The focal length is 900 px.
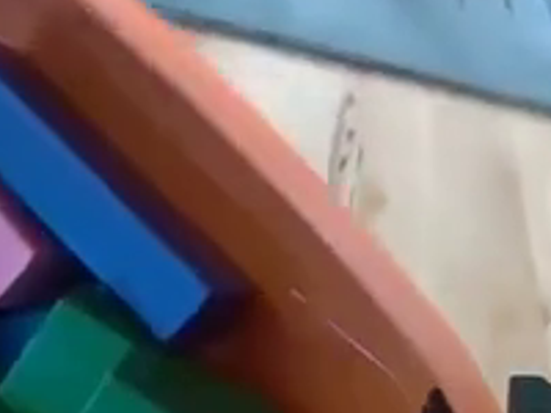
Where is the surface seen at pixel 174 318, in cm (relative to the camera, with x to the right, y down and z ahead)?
(-1.4, 1.6, 13.2)

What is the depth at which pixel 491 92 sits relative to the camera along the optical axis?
0.48 meters

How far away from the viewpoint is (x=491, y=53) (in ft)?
1.67

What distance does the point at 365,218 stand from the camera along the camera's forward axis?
0.38 meters

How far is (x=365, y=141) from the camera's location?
1.384 ft

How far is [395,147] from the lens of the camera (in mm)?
424

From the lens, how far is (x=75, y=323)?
0.14 meters

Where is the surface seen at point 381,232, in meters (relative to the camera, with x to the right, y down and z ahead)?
(0.046, 0.011, 0.378)

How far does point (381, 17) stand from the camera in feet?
1.66

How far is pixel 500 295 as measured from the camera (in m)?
0.37

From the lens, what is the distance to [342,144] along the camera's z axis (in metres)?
0.42
